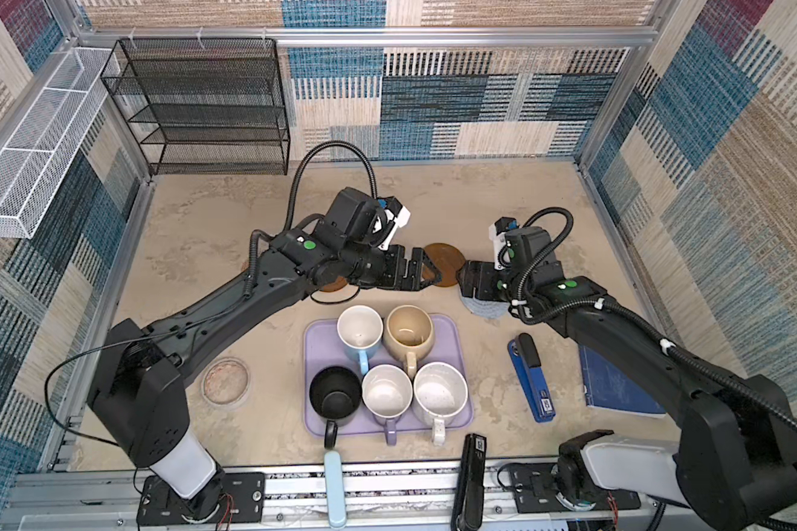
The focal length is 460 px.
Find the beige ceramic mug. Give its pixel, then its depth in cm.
(408, 333), 91.4 cm
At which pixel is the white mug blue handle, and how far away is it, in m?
(359, 328), 0.911 m
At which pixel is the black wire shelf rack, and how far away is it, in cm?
(214, 108), 113.2 cm
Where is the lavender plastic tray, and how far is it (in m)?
(324, 346), 0.903 m
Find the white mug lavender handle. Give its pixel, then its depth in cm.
(387, 390), 83.7 cm
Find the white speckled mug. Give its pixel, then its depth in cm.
(440, 388), 84.4 cm
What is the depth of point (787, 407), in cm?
42.9
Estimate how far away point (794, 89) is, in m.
0.67
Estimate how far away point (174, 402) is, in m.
0.44
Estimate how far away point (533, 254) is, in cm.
66.9
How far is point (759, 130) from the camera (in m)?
0.73
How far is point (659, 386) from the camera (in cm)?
48.8
